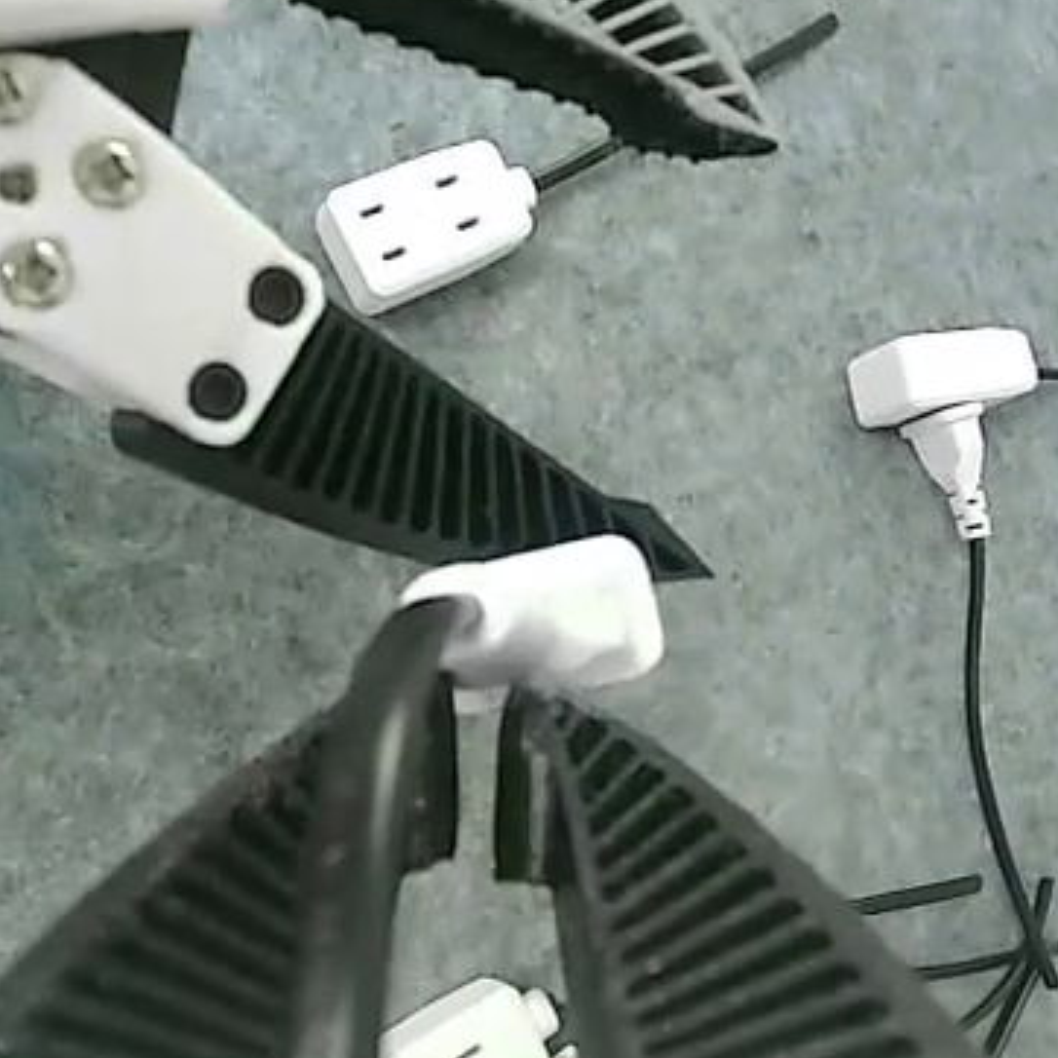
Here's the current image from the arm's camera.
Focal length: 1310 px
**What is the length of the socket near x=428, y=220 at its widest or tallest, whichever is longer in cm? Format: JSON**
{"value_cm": 5.8}

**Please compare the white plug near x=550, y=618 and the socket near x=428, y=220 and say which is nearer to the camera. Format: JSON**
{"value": "white plug"}

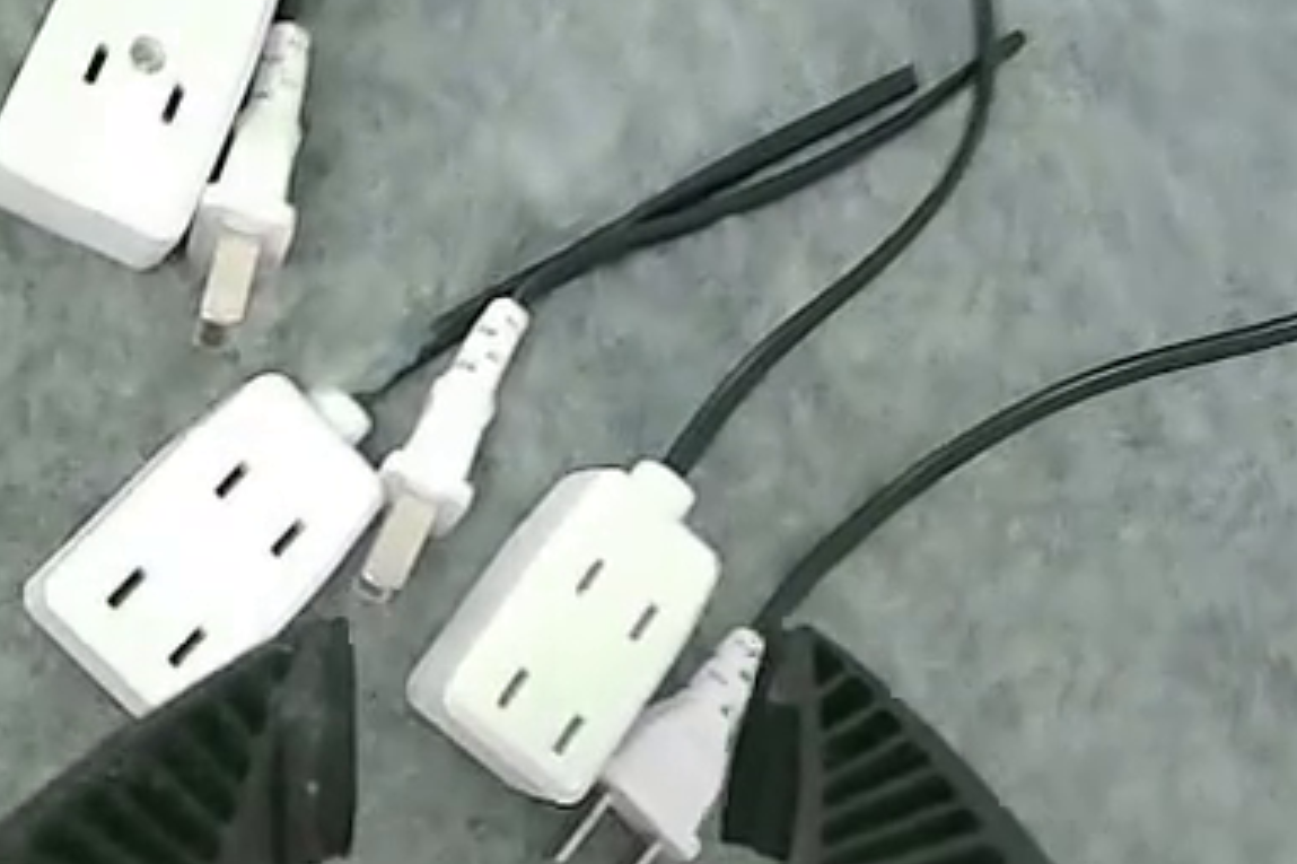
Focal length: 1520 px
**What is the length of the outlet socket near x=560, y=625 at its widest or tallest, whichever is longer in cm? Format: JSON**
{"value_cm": 5.6}

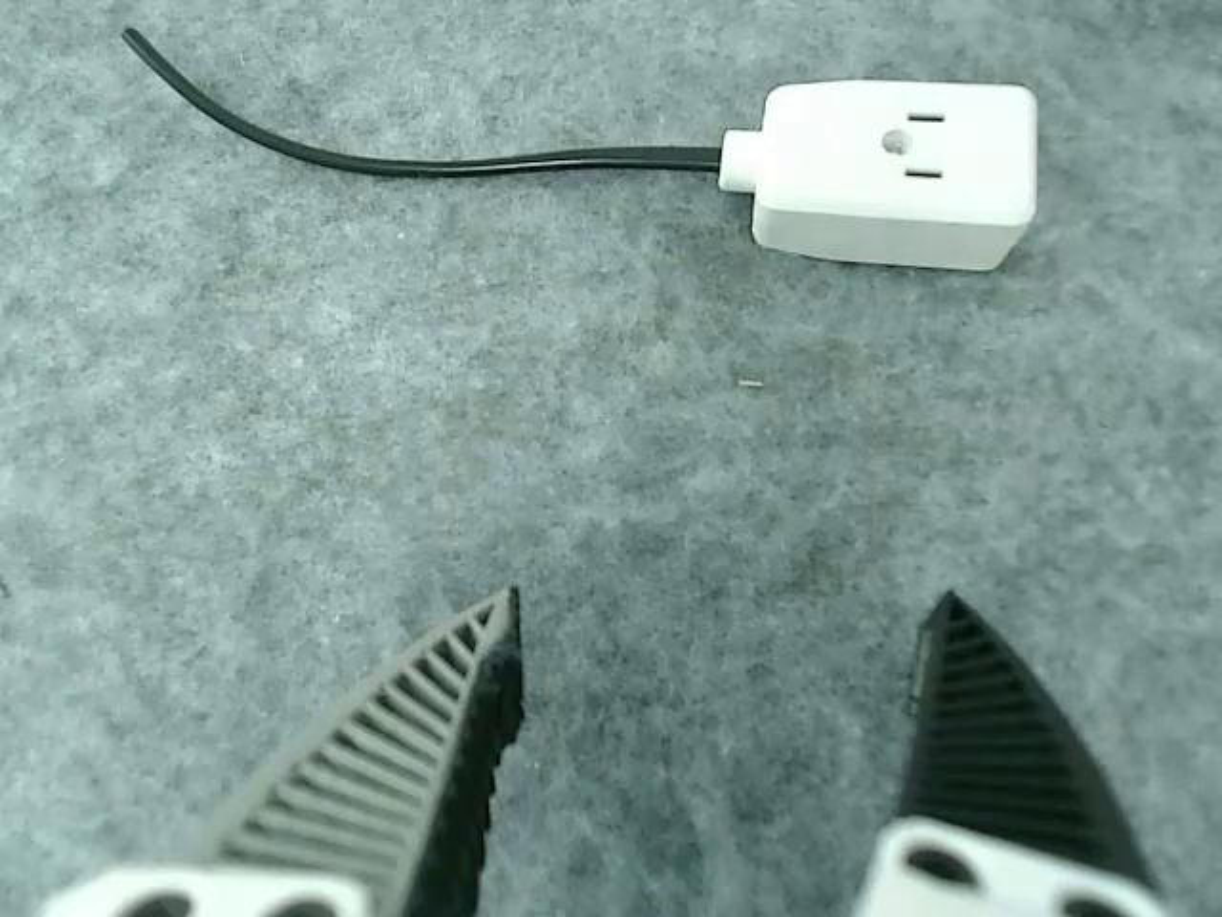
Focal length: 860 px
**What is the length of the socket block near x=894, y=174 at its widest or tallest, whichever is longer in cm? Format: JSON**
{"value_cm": 5.6}

